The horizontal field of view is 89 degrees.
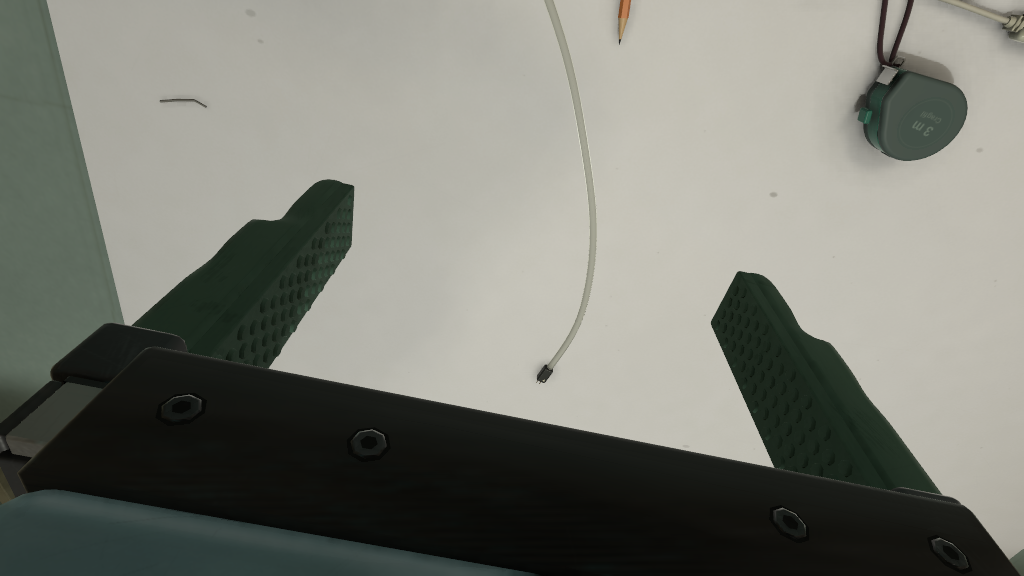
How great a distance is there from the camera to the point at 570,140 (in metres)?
0.475

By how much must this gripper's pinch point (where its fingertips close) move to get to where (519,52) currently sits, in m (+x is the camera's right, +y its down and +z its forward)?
(-0.003, -0.190, 0.286)

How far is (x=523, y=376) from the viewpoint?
0.629 metres

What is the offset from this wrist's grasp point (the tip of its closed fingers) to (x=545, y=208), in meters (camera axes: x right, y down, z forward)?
(0.024, -0.070, 0.360)

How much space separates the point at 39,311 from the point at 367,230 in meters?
0.434

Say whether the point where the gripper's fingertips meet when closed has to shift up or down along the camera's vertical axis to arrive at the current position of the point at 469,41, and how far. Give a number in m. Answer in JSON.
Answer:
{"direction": "up", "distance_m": 0.198}

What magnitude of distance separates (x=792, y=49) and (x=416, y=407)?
0.483m

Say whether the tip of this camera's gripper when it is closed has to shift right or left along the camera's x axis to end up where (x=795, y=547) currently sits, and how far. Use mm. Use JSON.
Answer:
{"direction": "right", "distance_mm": 23}

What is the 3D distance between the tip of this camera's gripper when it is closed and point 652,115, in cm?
35.8

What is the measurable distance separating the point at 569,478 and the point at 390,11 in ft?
1.498

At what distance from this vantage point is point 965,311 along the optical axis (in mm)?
547

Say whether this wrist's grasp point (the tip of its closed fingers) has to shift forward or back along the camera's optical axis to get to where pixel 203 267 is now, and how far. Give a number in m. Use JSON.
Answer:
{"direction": "back", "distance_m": 0.053}

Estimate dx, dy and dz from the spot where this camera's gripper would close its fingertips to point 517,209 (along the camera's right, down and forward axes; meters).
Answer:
(-0.004, -0.069, 0.362)

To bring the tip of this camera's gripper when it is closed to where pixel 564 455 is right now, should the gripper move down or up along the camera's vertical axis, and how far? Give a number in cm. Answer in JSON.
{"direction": "down", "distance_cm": 2.9}

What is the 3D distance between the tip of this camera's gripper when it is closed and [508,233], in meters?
0.379

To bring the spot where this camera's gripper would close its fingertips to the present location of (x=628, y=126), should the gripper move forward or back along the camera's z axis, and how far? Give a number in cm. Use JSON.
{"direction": "forward", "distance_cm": 31.3}

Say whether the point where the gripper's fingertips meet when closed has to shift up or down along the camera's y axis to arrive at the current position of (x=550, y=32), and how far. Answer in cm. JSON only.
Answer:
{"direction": "up", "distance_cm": 20.2}

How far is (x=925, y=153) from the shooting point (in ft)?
1.416

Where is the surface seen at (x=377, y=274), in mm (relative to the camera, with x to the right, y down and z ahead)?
(-146, -15, 563)

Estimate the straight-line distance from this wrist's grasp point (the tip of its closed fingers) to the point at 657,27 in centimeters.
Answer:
35.6
